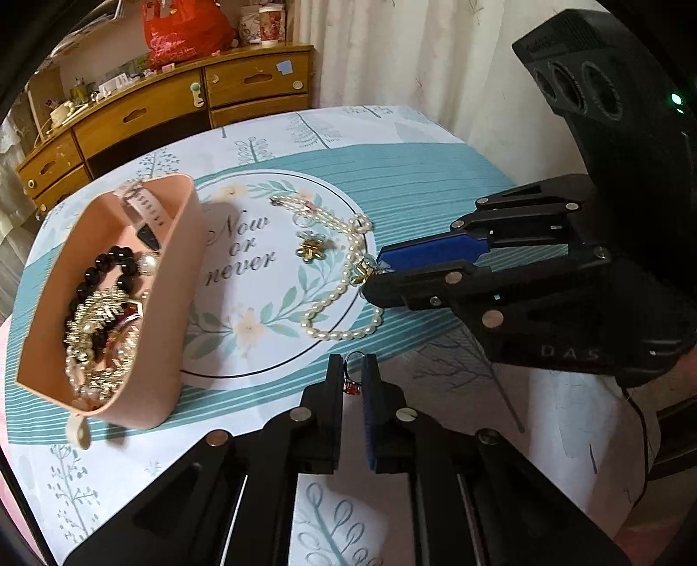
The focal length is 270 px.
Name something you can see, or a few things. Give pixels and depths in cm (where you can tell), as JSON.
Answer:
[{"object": "pink box", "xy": [170, 278], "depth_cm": 12.6}, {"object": "desk", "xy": [458, 173], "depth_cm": 26.7}, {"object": "black bead bracelet", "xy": [104, 265]}, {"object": "pink watch strap", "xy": [146, 208], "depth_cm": 13.5}, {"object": "small ring", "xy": [349, 382]}]

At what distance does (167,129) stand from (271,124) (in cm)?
63.5

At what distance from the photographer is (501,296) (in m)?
0.082

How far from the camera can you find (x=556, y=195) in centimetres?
9.9

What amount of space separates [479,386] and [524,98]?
1.085ft

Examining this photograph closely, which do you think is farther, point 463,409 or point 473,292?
point 463,409

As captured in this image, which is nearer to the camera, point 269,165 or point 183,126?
point 269,165

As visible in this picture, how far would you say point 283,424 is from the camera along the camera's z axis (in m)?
0.074

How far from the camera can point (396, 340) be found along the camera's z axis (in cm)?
15.6

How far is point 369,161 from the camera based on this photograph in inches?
10.15

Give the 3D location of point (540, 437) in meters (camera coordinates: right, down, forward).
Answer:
(0.128, 0.094, 0.124)

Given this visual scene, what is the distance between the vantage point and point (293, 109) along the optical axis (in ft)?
2.409

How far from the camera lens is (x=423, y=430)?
7.1 cm

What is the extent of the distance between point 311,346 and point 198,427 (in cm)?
8.1

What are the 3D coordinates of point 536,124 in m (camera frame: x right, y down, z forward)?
(0.229, -0.206, 0.211)

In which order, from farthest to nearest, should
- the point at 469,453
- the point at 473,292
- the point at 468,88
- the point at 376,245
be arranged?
the point at 468,88 > the point at 376,245 > the point at 473,292 > the point at 469,453

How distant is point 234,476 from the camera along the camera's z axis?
59 mm

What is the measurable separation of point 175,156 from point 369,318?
12.43 inches
